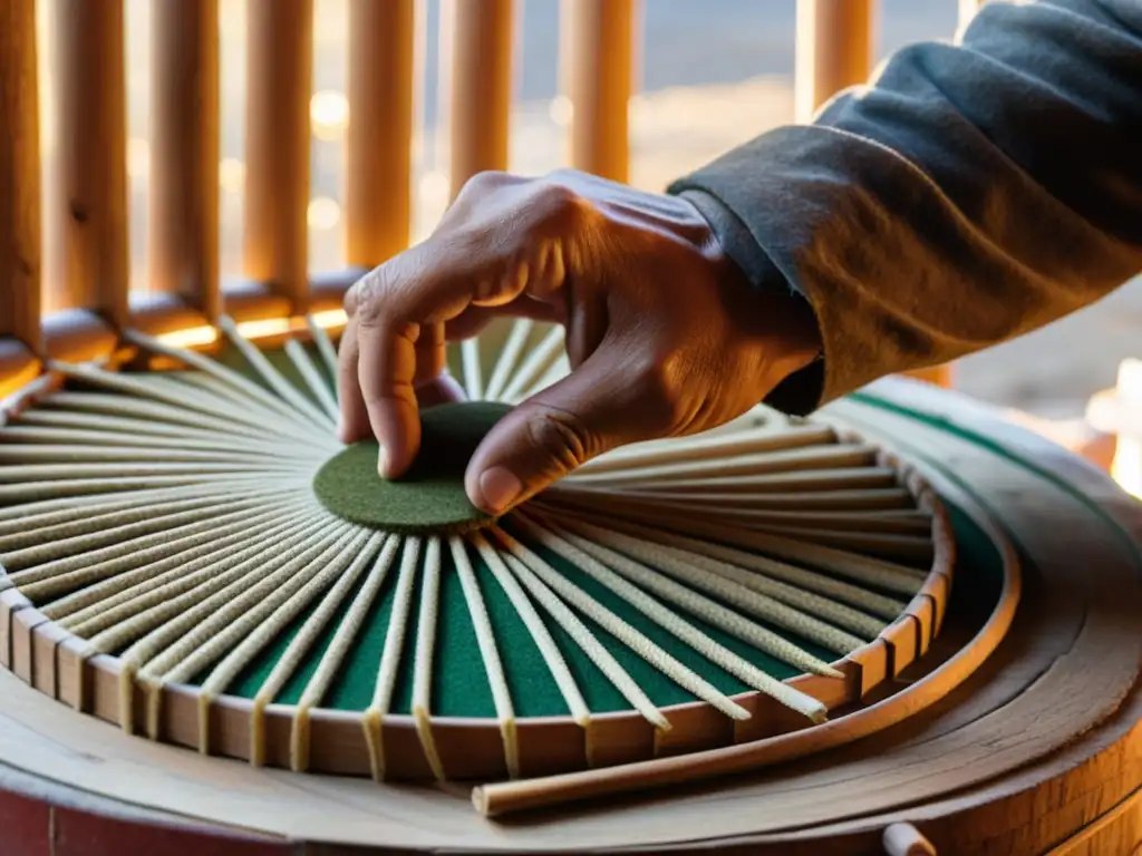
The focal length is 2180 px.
Question: What's the camera's distance to the green felt disc at 423,479? In inches, please. Digits only.
Answer: 29.4

Question: Please tell me how long the green felt disc at 423,479 is. In inches, please. Digits only.
Answer: 2.8

